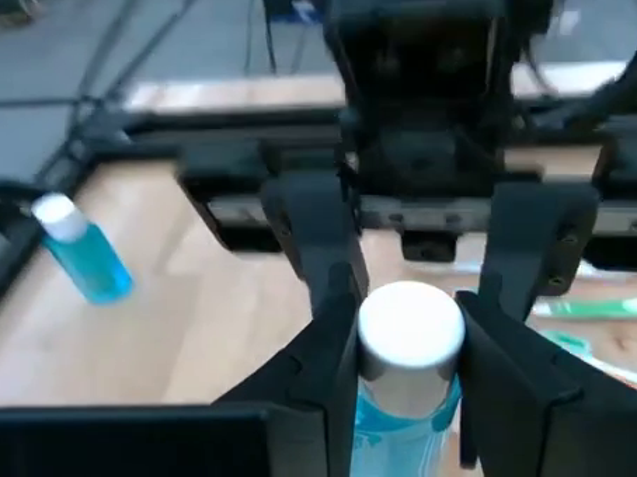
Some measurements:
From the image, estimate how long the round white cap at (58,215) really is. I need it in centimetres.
3.7
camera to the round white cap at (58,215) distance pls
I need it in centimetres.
30.0
